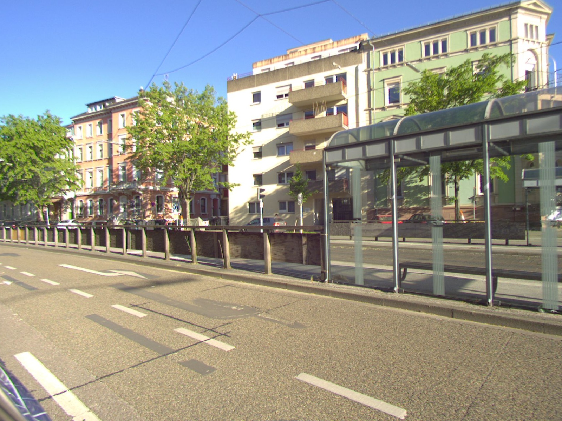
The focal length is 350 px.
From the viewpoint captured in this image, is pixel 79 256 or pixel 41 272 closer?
pixel 41 272

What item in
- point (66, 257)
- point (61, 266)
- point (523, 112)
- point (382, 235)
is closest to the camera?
point (523, 112)

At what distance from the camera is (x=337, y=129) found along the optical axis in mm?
6835

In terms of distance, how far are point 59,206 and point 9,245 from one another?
124ft

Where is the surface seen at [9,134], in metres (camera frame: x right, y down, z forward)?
(-32.37, -8.86, 42.64)

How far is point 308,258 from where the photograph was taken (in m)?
6.97

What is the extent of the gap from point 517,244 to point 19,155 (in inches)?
1909

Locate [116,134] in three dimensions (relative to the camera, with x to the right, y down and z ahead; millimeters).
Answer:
(-21026, -9484, 45485)

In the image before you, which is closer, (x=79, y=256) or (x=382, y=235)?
(x=79, y=256)

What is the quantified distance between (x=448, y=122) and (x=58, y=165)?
48.7 m

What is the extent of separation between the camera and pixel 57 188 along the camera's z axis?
4433 cm

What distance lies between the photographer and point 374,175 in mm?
29951

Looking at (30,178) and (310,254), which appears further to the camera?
(30,178)

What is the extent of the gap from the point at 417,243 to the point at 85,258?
13.2 m

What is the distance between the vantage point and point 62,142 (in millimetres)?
46064

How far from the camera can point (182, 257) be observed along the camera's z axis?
1095 cm

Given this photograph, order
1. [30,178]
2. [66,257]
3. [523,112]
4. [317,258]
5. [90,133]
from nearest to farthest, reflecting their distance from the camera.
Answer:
[523,112]
[317,258]
[66,257]
[30,178]
[90,133]

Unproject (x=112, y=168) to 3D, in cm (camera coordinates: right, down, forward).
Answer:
(-2235, -539, 4708)

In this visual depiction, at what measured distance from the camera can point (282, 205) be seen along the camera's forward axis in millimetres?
34754

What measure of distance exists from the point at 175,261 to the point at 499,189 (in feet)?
81.4

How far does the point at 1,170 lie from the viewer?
150ft

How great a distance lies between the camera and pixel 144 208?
141 feet

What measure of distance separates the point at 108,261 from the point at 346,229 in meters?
11.7
